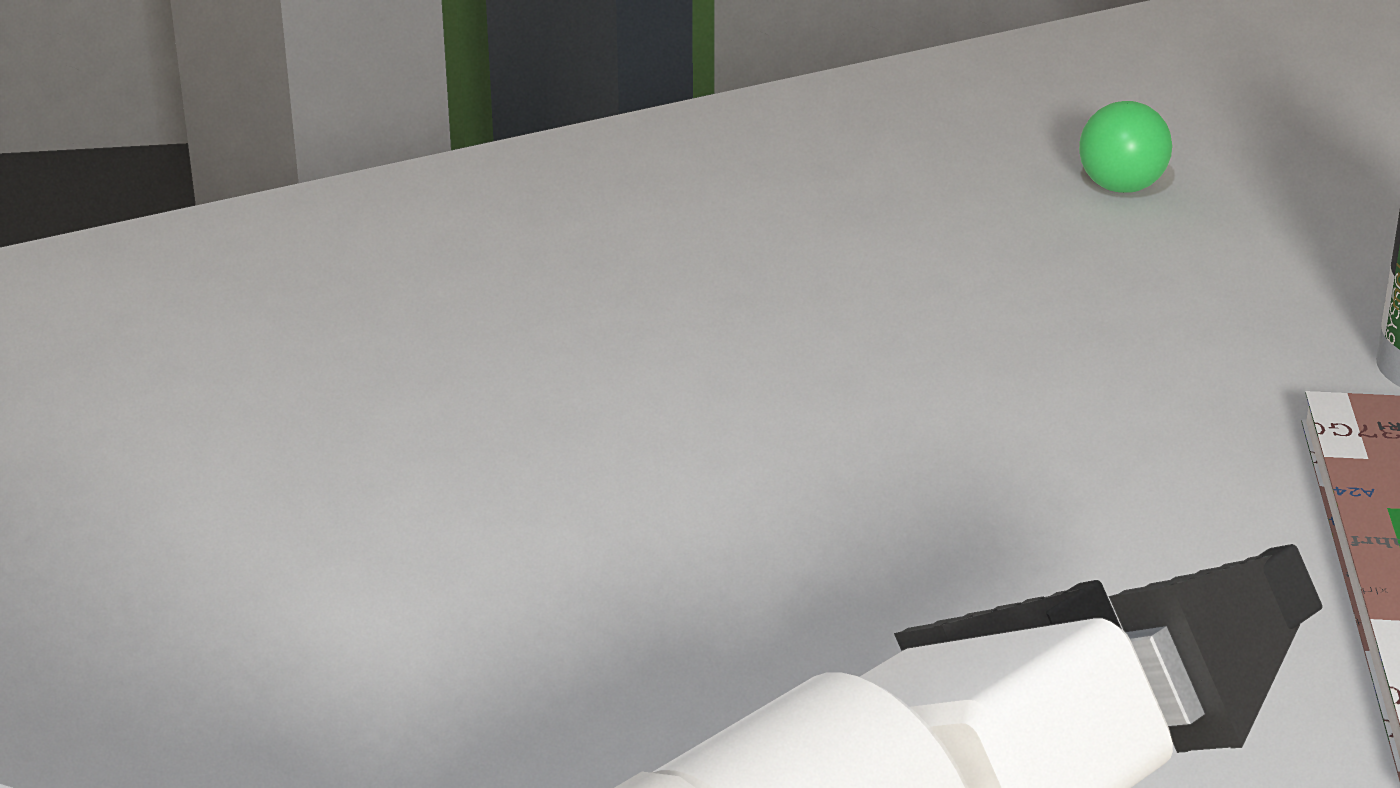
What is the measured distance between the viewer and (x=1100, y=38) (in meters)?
1.218

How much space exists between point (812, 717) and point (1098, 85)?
751mm

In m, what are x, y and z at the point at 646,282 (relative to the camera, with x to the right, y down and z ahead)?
(-0.023, -0.048, 0.935)

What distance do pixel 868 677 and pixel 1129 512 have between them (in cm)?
26.4

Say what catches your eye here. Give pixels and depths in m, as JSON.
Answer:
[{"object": "ball", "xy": [1125, 146], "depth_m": 0.993}]

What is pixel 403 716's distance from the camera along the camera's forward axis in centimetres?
66.0

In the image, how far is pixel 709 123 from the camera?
1.104 metres

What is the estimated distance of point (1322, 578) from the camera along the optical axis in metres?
0.726

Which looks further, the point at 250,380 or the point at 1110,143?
the point at 1110,143

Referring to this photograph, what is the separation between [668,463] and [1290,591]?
32.6cm

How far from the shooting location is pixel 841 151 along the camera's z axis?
106.9 cm

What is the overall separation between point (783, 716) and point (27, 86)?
3246 mm

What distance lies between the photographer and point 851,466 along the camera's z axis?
79.4 cm

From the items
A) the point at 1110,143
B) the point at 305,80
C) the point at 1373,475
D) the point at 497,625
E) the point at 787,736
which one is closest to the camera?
the point at 787,736

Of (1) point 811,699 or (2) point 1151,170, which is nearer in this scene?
(1) point 811,699

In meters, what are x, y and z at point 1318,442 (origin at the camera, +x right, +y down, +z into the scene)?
(0.226, 0.018, 0.792)

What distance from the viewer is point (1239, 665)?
48.4 cm

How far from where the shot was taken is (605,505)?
2.527 ft
